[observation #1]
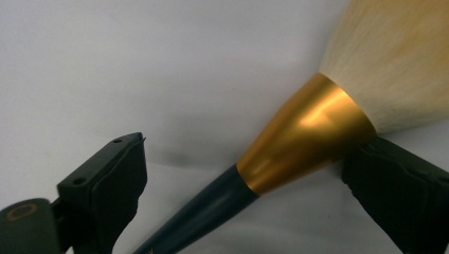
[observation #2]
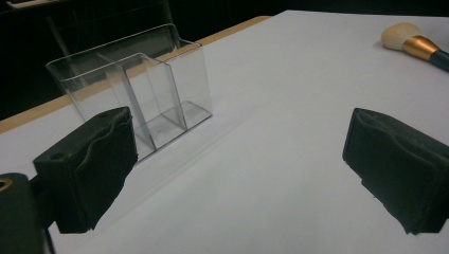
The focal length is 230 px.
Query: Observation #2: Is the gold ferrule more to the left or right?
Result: right
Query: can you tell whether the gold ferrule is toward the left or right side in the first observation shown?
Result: right
